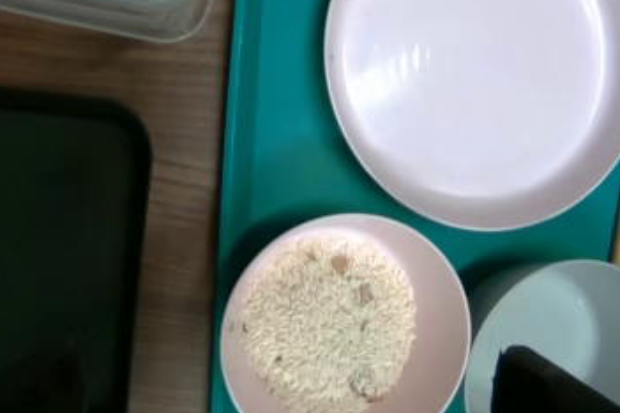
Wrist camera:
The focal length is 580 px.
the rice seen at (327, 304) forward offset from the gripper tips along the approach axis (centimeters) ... 16.3
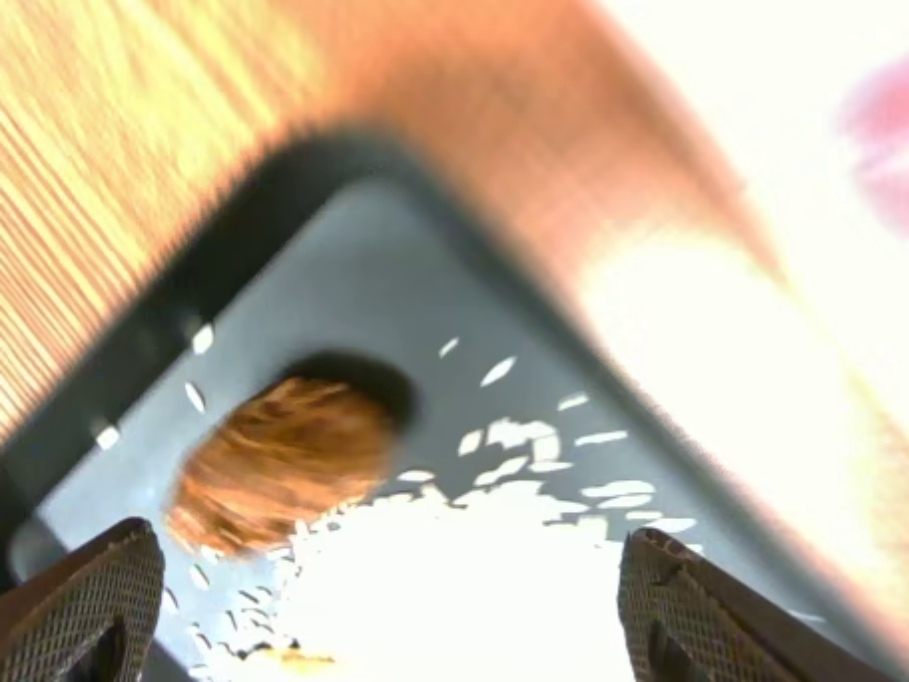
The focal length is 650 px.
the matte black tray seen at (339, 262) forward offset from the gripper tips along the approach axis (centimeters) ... 8.7
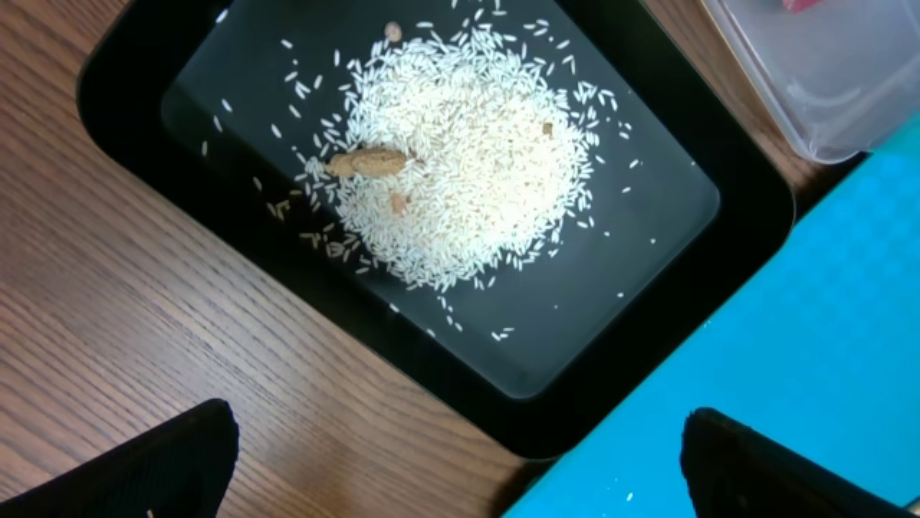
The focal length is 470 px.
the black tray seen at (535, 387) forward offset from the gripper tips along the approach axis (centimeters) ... 14.3
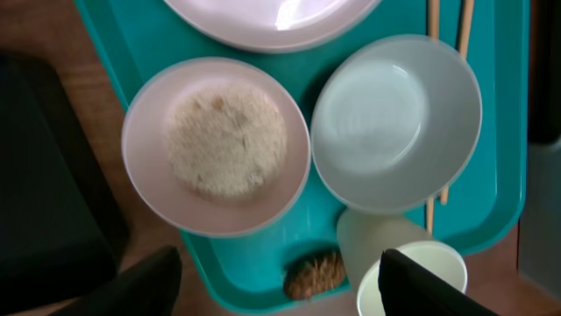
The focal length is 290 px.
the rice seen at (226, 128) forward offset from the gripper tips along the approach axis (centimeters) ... 13.0
